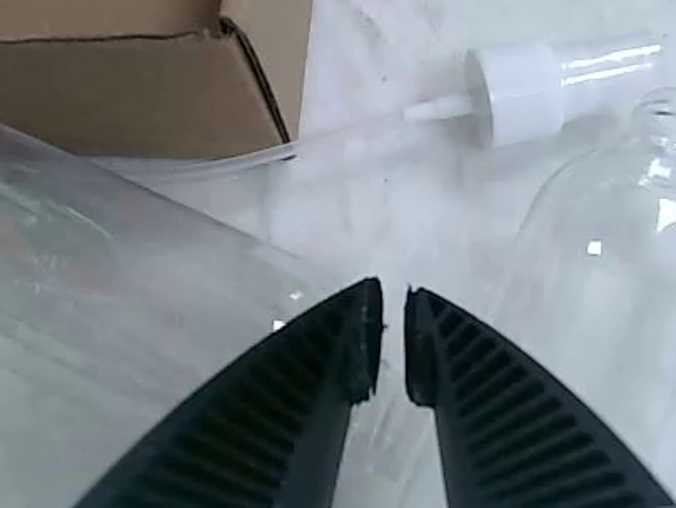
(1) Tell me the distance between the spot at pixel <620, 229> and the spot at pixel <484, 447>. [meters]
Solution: 0.088 m
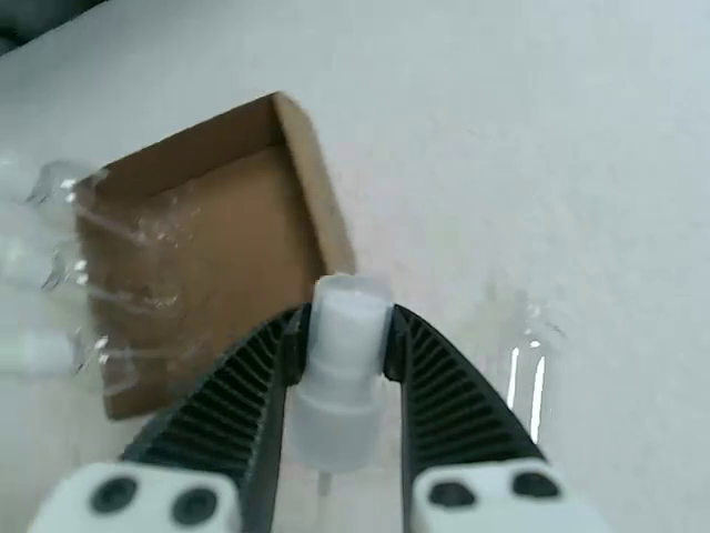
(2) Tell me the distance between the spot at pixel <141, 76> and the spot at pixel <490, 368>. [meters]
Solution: 0.337 m
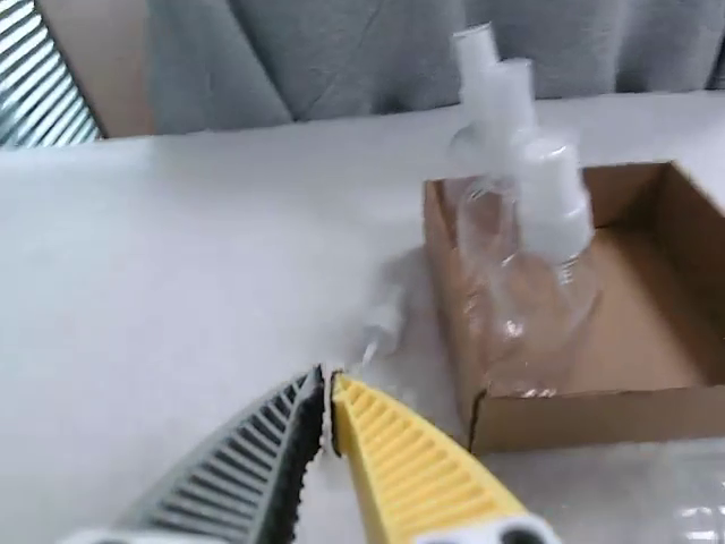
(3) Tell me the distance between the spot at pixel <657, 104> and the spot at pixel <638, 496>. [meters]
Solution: 0.448 m
